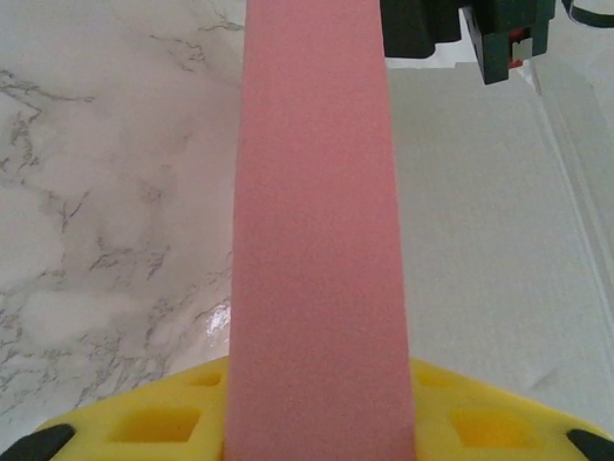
1. Does the point at (190, 313) or the point at (18, 414) sit farther from the camera? Tell me briefly.
The point at (190, 313) is more distant.
2. Less than 6 inches from the camera: is that where the point at (145, 243) is?
No.
3. Looking at this photo, what's the depth of the point at (300, 407)? Tell me briefly.
About 2.4 inches.
4. Can you tell if the point at (377, 74) is more than 6 inches away from the camera?
No.
5. Estimate the camera's range to the point at (443, 371). Tell me briefly.
It's roughly 3.2 inches from the lens.
6. Need depth of the point at (142, 211) from the camera. Tell me briefly.
Maybe 7.6 inches.
7. What is the true 3D distance from the point at (300, 407) to the point at (145, 243)? Tell me briefly.
About 5.9 inches apart.
